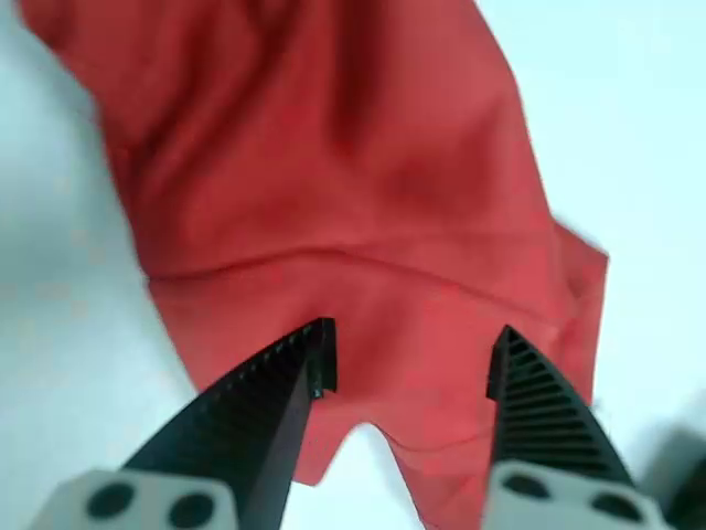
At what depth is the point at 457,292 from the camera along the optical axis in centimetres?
18.2

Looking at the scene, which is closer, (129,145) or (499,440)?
(499,440)

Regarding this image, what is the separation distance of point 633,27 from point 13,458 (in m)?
0.276

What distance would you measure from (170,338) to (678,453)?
0.219 m

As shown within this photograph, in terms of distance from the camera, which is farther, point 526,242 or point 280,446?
point 526,242

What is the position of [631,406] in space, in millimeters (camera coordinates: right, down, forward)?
(114, 60, 213)

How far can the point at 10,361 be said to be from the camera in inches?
6.64

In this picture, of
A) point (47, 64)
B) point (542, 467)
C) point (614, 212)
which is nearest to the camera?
point (542, 467)

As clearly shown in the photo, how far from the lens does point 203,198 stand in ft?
0.538

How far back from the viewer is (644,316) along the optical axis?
0.682 feet

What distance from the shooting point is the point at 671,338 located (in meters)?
0.211

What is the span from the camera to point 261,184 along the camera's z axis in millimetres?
169

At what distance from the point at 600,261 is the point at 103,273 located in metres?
0.186

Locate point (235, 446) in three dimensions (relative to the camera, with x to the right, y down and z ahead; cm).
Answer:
(-2.3, 3.2, 8.8)

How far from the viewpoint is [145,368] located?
0.580 ft

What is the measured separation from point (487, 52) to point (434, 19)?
0.072 ft

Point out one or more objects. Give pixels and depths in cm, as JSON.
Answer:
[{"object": "red shirt", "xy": [332, 166], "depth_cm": 17.3}]

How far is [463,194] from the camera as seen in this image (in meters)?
0.178
